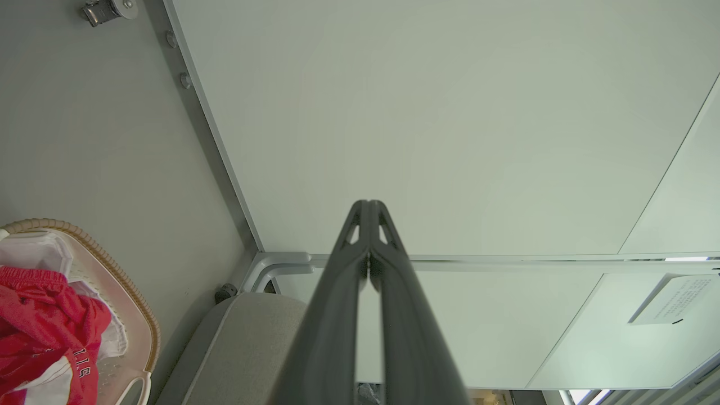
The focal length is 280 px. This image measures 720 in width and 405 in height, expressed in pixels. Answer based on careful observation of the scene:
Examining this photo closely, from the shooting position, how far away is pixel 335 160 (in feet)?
2.467

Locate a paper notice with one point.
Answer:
(669, 298)

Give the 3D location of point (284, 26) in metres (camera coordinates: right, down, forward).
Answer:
(-0.166, -0.405, 0.579)

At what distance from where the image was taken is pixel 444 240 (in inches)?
34.84

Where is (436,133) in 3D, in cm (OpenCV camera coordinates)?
(19.1, -20.5, 69.3)

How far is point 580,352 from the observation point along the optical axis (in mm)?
1125

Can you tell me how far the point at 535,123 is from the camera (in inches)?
25.19

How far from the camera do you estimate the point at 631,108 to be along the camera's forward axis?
23.31 inches

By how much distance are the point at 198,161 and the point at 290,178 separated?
0.915 feet

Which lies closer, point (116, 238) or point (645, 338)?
point (116, 238)

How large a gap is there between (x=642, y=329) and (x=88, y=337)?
64.91 inches

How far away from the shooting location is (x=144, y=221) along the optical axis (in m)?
0.595

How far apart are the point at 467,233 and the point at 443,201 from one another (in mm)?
145

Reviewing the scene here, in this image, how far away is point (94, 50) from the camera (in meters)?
0.491

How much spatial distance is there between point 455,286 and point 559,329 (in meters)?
0.508

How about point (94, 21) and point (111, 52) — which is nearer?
point (94, 21)

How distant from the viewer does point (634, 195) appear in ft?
2.364

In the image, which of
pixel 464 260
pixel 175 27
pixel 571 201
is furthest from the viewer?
pixel 464 260
